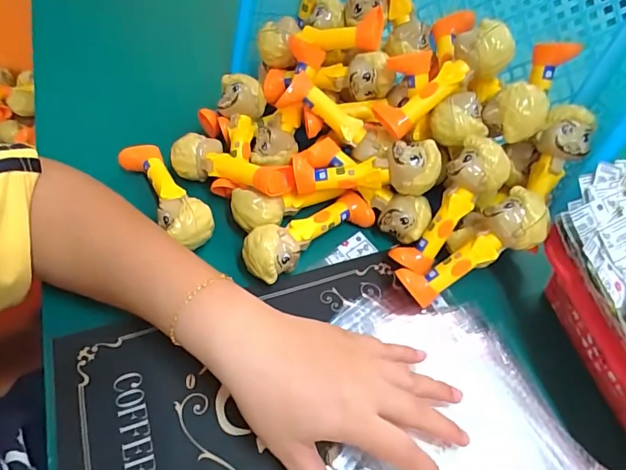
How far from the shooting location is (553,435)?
12.51 inches

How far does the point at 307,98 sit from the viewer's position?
0.396m

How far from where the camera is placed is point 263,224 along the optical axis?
370mm

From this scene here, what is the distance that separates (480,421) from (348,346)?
0.113 meters

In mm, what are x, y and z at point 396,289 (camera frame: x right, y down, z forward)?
(73, 47, 386)

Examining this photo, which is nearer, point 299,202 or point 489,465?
point 489,465

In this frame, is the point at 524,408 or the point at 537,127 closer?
the point at 524,408

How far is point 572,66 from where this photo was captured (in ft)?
1.303

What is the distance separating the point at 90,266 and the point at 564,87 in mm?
428

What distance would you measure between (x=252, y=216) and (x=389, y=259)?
127 millimetres

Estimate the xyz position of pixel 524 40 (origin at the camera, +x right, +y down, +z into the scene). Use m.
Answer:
(0.194, -0.178, 0.406)

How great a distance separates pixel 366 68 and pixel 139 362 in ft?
1.045

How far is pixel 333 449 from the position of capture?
12.00 inches

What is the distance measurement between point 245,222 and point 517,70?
0.294m

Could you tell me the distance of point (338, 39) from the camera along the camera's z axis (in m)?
0.417

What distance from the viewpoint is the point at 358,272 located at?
15.29 inches

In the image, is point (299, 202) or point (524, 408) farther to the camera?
point (299, 202)

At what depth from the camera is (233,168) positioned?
390mm

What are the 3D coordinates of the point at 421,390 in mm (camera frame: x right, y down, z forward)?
(73, 104, 296)

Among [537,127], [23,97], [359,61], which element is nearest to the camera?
[537,127]

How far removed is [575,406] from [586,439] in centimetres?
2.5

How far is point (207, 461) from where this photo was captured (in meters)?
0.294

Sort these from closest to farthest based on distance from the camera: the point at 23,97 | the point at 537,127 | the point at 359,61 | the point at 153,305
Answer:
the point at 153,305
the point at 537,127
the point at 359,61
the point at 23,97
